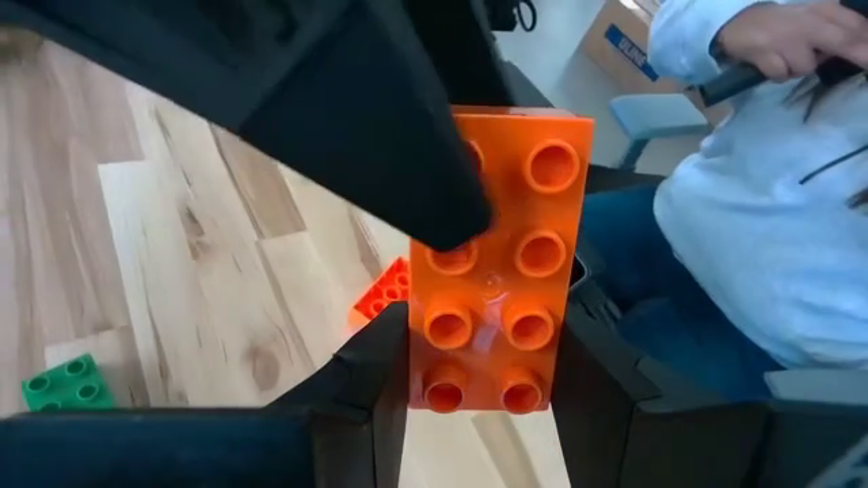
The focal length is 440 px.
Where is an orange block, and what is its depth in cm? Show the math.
Location: (490, 285)
Opposite edges: (467, 408), (514, 109)
Size in pixels = √((514 − 467)² + (408 − 109)²) = 303 px
True size ≈ 6.0 cm
Distance = focal length × true size / size in pixels = 440 × 6.0 / 303 = 8.7 cm
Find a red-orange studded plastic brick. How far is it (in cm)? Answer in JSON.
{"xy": [389, 289], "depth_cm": 32.4}
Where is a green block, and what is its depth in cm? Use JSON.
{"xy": [68, 388], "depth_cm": 22.7}
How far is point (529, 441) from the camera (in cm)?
31.7
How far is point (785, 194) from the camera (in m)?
0.46
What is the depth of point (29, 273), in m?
0.27
